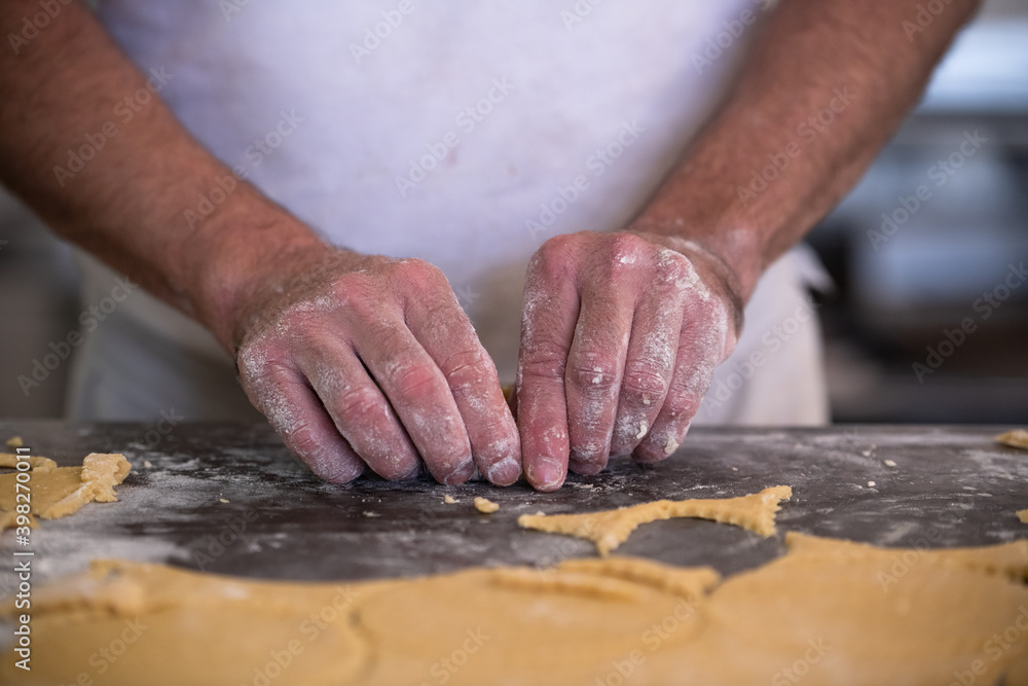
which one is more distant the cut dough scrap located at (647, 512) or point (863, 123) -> Point (863, 123)
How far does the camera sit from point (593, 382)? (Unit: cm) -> 50.5 cm
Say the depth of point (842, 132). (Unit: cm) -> 66.4 cm
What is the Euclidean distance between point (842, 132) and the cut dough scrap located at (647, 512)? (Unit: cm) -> 29.0 cm
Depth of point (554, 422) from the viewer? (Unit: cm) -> 51.1 cm
